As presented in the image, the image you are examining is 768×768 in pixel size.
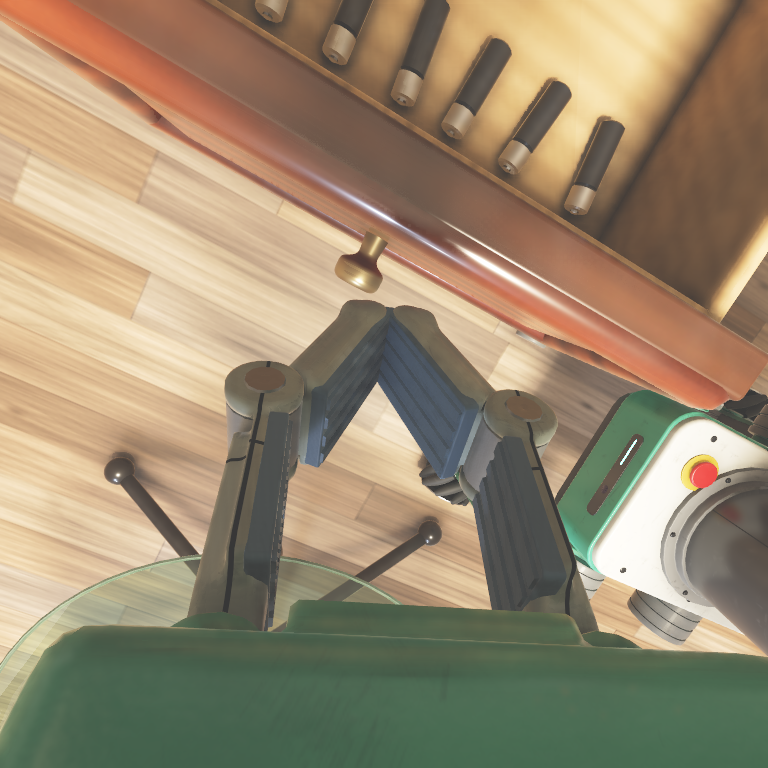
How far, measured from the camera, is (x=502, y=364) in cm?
93.9

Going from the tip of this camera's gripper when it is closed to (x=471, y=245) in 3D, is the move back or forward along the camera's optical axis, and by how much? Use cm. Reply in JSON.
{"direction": "forward", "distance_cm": 1.9}

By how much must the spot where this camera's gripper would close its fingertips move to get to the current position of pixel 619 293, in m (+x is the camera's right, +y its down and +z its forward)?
(0.077, -0.022, 0.029)

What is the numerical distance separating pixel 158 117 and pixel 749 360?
0.936 feet

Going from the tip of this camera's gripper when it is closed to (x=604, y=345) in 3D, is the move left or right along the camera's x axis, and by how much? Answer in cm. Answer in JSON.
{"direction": "right", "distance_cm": 7.5}

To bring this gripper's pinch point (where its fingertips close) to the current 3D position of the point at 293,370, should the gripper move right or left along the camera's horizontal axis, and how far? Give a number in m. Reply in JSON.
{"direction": "left", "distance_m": 0.018}

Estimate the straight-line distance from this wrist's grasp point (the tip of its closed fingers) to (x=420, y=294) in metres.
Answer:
0.780

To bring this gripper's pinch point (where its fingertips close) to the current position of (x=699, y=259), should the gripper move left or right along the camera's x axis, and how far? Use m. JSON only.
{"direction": "right", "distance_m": 0.135}

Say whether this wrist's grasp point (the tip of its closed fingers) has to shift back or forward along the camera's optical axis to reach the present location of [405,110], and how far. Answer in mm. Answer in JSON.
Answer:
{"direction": "forward", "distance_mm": 135}

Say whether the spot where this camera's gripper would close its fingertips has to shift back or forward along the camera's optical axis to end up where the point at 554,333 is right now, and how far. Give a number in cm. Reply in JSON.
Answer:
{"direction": "forward", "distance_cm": 8.8}

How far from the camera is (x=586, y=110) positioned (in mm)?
271

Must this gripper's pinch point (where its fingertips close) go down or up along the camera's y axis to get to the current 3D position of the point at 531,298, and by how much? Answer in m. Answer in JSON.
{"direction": "up", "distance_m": 0.020}

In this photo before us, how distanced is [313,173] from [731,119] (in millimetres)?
215

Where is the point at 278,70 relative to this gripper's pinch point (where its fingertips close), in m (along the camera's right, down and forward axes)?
(-0.028, -0.078, 0.003)

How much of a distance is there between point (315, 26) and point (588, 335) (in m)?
0.217

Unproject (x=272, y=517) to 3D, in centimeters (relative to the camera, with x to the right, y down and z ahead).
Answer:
(-1.6, 1.9, 6.8)

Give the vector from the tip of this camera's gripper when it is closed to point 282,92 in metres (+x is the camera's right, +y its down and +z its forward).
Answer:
(-0.028, -0.073, 0.004)

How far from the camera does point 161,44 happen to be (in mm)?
125

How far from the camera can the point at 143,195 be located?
79.8 centimetres

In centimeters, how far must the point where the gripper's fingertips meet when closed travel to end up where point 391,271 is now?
77.0
